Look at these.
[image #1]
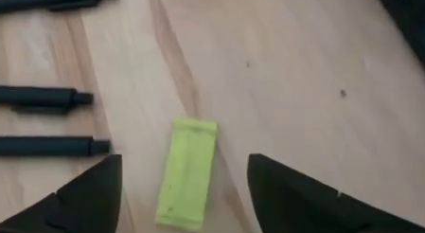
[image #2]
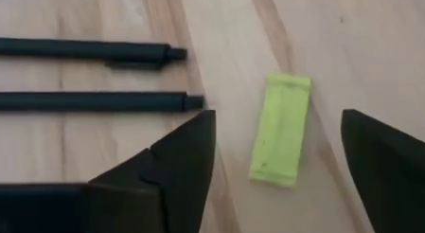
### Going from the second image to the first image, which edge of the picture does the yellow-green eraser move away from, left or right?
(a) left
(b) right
(b)

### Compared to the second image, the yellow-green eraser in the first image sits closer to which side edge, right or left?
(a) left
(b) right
(a)

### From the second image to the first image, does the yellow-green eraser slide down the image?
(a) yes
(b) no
(a)

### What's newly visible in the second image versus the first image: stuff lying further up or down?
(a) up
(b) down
(b)

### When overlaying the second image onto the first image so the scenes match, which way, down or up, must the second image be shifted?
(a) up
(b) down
(b)

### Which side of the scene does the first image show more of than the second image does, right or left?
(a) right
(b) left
(a)

